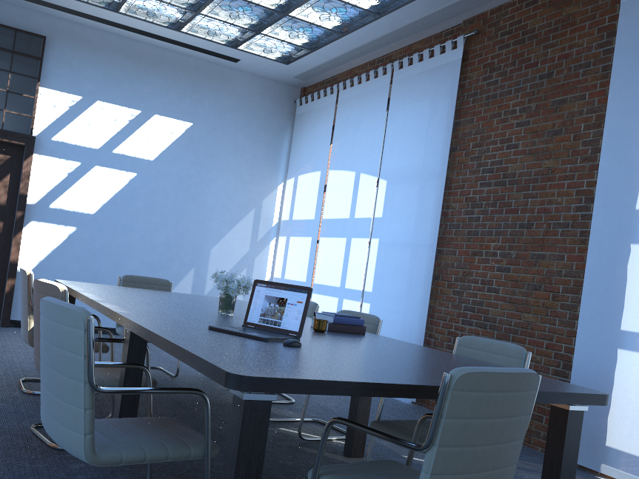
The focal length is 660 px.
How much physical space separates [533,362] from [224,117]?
5.94 meters

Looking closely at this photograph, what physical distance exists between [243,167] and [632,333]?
20.9 feet

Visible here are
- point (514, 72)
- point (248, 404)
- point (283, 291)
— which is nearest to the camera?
point (248, 404)

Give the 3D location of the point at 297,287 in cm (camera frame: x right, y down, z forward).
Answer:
(-12, 25, 340)

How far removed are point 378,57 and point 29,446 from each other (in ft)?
20.9

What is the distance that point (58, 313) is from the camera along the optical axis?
8.01 feet

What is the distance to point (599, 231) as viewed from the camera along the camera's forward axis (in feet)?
16.3

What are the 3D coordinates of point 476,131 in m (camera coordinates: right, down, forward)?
(1.53, -1.05, 6.49)

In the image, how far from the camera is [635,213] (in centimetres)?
473

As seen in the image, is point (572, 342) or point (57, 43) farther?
point (57, 43)

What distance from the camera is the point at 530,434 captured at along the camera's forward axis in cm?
532

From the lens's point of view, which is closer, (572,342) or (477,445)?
(477,445)

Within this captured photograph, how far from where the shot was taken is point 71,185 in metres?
8.60

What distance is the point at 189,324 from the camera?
3.40 metres

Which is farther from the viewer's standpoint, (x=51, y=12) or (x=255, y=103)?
(x=255, y=103)

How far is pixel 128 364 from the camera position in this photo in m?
2.96

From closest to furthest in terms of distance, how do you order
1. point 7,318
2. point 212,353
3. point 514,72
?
1. point 212,353
2. point 514,72
3. point 7,318

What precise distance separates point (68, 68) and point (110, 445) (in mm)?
7233

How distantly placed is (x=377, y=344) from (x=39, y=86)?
660 cm

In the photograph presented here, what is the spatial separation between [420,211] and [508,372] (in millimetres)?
4821

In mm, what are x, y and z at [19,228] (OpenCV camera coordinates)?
(-3765, -133, 8225)

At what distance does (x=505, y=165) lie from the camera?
6.07 meters

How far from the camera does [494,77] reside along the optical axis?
251 inches
